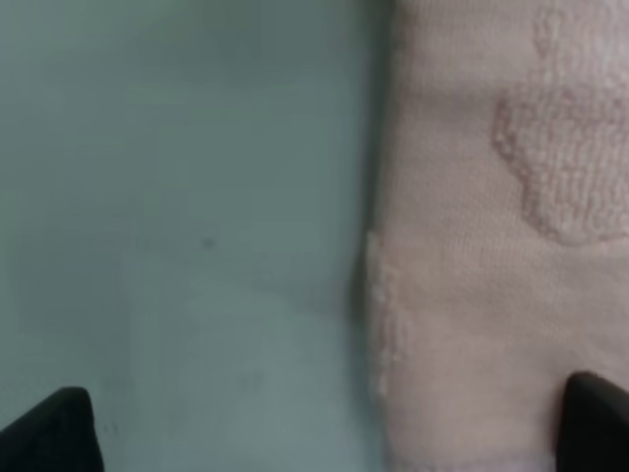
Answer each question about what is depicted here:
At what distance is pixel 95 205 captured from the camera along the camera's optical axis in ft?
0.43

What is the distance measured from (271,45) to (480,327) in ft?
0.24

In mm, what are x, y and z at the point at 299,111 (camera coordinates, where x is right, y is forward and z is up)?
(-3, 122, 26)

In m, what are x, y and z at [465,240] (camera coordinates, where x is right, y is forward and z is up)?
(0.031, 0.123, 0.000)

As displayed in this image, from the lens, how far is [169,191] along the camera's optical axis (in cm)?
13.0

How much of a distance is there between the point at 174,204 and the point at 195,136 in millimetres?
16

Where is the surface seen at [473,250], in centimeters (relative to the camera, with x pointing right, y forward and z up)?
(3.2, 12.3, -0.2)

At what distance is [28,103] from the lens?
124 millimetres

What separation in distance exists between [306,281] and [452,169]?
4.1 centimetres

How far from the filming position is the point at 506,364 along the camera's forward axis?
0.13 metres

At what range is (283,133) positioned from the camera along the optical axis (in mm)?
124

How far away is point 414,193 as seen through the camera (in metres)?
0.12

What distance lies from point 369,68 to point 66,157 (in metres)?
0.07

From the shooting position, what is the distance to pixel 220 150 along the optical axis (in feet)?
0.41

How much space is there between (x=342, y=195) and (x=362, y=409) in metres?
0.06

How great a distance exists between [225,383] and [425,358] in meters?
0.05

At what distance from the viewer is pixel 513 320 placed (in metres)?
0.13

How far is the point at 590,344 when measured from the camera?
0.13m
